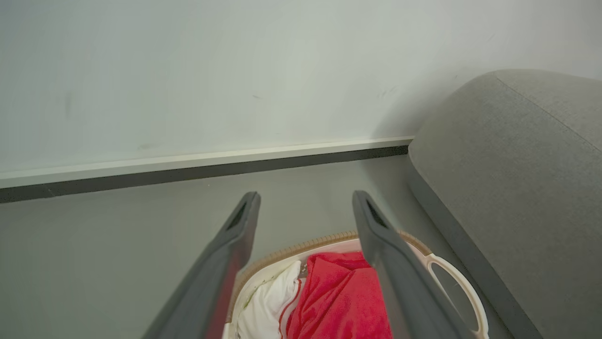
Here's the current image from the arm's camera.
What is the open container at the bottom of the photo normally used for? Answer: It is normally used for holding and carrying things such as laundry.
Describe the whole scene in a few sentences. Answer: A gripper with two dark fingers is pointing at an open container holding red and white fabric on a grey floor. A grey upholstered piece of furniture stands to the right, and a plain pale wall with a skirting board runs along the back.
The sofa at (518, 165) is how far from the camera, in inches? A rough figure will do. Answer: 13
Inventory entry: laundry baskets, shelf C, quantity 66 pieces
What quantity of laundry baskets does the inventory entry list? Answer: The entry lists 66 pieces.
is the surface at (129, 95) nearer to camera compared to the surface at (306, 294) Answer: No
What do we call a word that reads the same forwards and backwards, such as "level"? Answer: Such a word is called a palindrome.
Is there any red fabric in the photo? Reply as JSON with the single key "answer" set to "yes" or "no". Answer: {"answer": "yes"}
Please tell me whether the clothing at (338, 297) or the surface at (332, 191) is farther from the camera. Answer: surface at (332, 191)
